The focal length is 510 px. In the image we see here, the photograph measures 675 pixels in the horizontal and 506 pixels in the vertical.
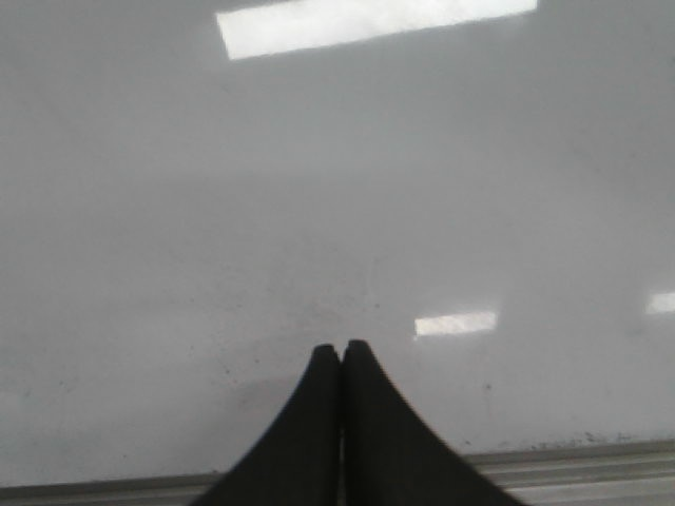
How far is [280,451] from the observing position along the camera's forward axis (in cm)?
7.3

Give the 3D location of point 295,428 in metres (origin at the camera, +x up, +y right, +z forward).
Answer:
(-0.029, -0.007, 0.079)

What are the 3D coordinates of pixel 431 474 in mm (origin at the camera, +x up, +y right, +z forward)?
(-30, 11, 66)

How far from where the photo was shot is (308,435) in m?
0.077

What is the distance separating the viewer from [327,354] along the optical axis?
0.109m

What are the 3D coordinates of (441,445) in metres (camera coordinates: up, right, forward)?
(-0.029, 0.014, 0.075)

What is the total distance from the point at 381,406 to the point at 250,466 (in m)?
0.024

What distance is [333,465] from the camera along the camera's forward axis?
7.1cm

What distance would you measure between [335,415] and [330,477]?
18mm

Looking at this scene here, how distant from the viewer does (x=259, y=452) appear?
0.074 meters

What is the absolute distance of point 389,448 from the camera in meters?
0.073

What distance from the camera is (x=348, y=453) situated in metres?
0.094

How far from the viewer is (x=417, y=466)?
0.225ft

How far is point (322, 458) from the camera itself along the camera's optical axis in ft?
0.235

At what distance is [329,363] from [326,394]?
1.4 centimetres
